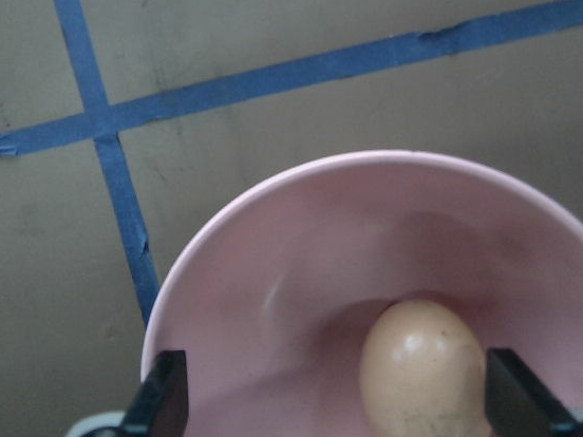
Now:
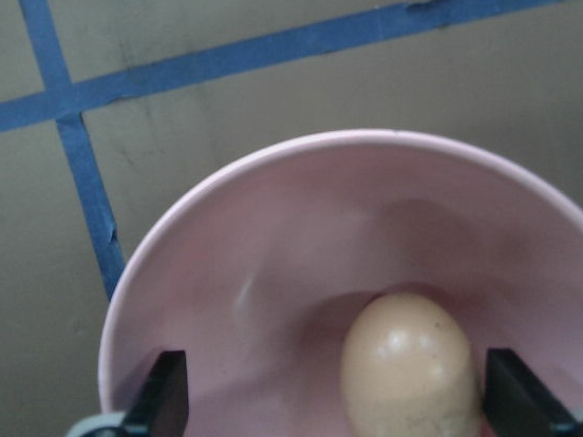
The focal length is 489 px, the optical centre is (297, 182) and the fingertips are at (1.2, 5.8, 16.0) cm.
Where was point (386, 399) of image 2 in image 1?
[402, 398]
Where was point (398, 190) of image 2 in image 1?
[412, 204]
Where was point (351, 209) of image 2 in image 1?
[367, 222]
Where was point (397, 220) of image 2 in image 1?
[411, 232]
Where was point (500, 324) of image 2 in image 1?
[510, 329]
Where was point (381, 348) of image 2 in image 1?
[396, 352]
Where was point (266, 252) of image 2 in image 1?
[289, 262]
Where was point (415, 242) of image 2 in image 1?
[428, 252]
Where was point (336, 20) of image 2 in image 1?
[353, 48]
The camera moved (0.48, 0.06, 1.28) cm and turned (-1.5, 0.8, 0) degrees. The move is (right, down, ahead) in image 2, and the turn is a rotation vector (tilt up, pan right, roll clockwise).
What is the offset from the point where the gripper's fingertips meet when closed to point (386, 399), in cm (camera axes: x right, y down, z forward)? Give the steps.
Match in image 1: (402, 398)
Lens distortion: small
Without the rotation = (402, 398) rotated by (1.5, -0.8, 0) degrees = (394, 382)
Disparity in y = 382 - 399 = -17 px
Pixels from centre = 382 - 182 = 200 px
Depth = (focal length * move down - pixels from centre * move ahead) / disparity = (489 * 0.06 - 200 * 1.28) / (-17) = (29.34 - 256) / (-17) = -226.66 / (-17) = 13.3 cm
Right of the camera = (x - centre x) * depth / focal length = (386 - 297) * 13.3 / 489 = 2.4 cm
Down from the camera = (y - centre y) * depth / focal length = (399 - 182) * 13.3 / 489 = 5.9 cm
Offset = (right, down, depth) - fingertips = (2.4, 5.9, 13.3) - (1.2, 5.8, 16.0) = (1.2, 0.1, -2.7) cm
Would closing now pinch that exact spot? maybe
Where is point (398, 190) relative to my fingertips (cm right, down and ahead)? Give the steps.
Match in image 1: (412, 204)
Lens distortion: small
Without the rotation = (412, 204) rotated by (1.5, -0.8, 0) degrees = (405, 191)
Disparity in x = 405 - 398 = 7 px, too small to triangulate
Depth ≈ 15.0 cm
Right of the camera = (x - centre x) * depth / focal length = (398 - 297) * 15.0 / 489 = 3.1 cm
Down from the camera = (y - centre y) * depth / focal length = (190 - 182) * 15.0 / 489 = 0.2 cm
Offset = (right, down, depth) - fingertips = (3.1, 0.2, 15.0) - (1.2, 5.8, 16.0) = (1.9, -5.6, -1.0) cm
Would closing now pinch that exact spot? no
